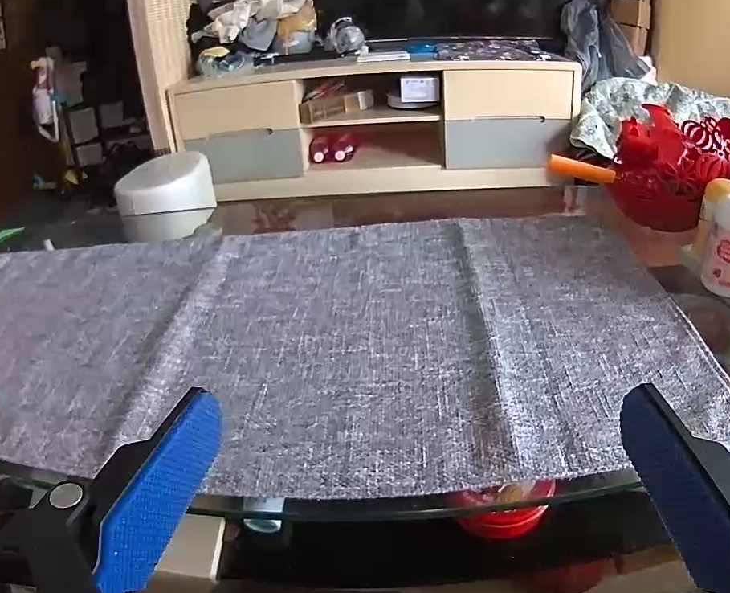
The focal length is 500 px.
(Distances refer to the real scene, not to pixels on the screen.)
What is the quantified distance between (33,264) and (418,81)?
133.6 centimetres

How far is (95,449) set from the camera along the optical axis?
1.133 feet

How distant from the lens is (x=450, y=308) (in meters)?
0.47

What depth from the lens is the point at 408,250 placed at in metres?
0.57

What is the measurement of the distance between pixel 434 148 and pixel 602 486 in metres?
1.66

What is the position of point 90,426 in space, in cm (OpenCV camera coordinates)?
(-23.7, 11.4, 36.8)

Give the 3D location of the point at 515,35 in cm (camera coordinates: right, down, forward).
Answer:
(59.7, -105.4, 173.5)

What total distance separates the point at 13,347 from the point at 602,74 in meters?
1.88

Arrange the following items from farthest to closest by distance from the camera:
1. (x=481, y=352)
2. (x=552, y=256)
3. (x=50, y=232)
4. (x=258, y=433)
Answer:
(x=50, y=232), (x=552, y=256), (x=481, y=352), (x=258, y=433)

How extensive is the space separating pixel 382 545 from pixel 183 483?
411 mm

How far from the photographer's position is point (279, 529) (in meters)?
0.46

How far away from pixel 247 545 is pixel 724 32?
208.3cm

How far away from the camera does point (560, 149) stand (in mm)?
1599

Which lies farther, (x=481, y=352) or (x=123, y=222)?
(x=123, y=222)

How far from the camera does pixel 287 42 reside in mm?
1728

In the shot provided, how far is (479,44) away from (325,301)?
1.59 meters

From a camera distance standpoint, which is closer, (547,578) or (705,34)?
(547,578)

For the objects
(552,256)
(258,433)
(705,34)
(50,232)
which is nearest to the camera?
(258,433)

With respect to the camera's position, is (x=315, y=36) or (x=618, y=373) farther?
(x=315, y=36)

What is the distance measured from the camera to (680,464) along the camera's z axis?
0.07 m

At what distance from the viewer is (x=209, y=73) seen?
169.1cm

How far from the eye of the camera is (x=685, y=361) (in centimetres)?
35.9

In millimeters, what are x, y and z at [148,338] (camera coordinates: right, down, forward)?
(-221, 45, 468)
